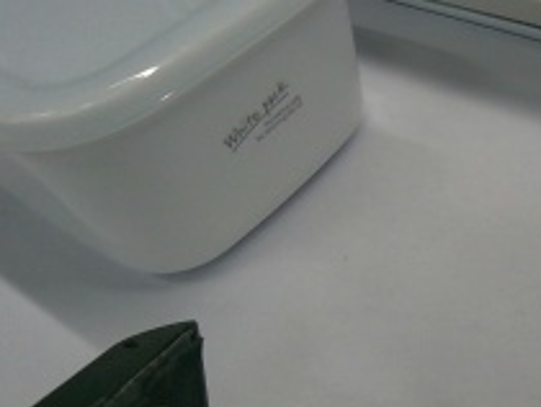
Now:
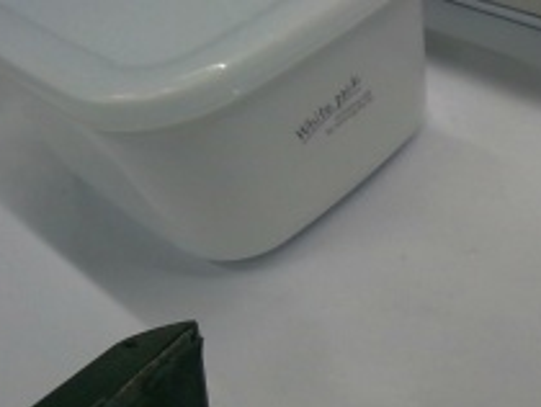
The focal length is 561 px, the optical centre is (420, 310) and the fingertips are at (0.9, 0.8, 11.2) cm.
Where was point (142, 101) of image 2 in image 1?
[63, 118]
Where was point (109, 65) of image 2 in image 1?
[25, 85]
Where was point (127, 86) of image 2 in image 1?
[46, 104]
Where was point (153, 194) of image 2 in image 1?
[83, 211]
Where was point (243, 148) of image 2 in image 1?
[170, 159]
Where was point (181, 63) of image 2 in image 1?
[101, 76]
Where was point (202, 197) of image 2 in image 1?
[133, 211]
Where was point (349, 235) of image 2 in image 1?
[292, 240]
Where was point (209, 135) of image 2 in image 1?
[134, 148]
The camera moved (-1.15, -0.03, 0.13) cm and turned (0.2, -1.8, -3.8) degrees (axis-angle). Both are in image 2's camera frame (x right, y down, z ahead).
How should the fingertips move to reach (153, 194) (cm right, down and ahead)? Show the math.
Match in image 1: (83, 211)
Lens distortion: small
Corrected for the turn = (83, 211) rotated by (-0.2, 1.8, 3.8) degrees = (114, 194)
Disparity in x = 114 - 153 = -39 px
Pixels from centre = 114 - 420 = -306 px
Depth = (focal length × move right - pixels from centre × move ahead) / disparity = (561 × (-1.15) - (-306) × 0.13) / (-39) = (-645.15 - (-39.78)) / (-39) = -605.37 / (-39) = 15.5 cm
Right of the camera = (x - centre x) × depth / focal length = (153 - 420) × 15.5 / 561 = -7.4 cm
Down from the camera = (y - centre y) × depth / focal length = (194 - 310) × 15.5 / 561 = -3.2 cm
Offset = (right, down, depth) - fingertips = (-7.4, -3.2, 15.5) - (0.9, 0.8, 11.2) = (-8.3, -4.0, 4.3) cm
Between the fingers? no
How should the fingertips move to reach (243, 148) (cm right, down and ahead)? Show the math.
Match in image 1: (170, 159)
Lens distortion: small
Corrected for the turn = (170, 159) rotated by (-0.2, 1.8, 3.8) degrees = (201, 148)
Disparity in x = 201 - 243 = -42 px
Pixels from centre = 201 - 420 = -219 px
Depth = (focal length × move right - pixels from centre × move ahead) / disparity = (561 × (-1.15) - (-219) × 0.13) / (-42) = (-645.15 - (-28.47)) / (-42) = -616.68 / (-42) = 14.7 cm
Right of the camera = (x - centre x) × depth / focal length = (243 - 420) × 14.7 / 561 = -4.6 cm
Down from the camera = (y - centre y) × depth / focal length = (148 - 310) × 14.7 / 561 = -4.2 cm
Offset = (right, down, depth) - fingertips = (-4.6, -4.2, 14.7) - (0.9, 0.8, 11.2) = (-5.5, -5.0, 3.5) cm
Between the fingers? no
